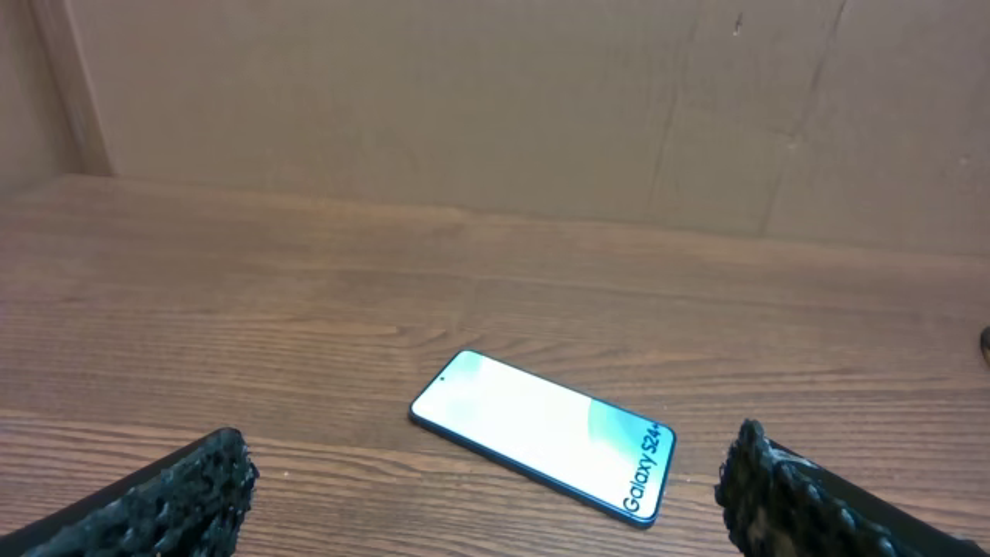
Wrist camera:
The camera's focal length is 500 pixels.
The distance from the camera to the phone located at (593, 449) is 30.1cm.
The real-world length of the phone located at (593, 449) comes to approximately 15.8cm.
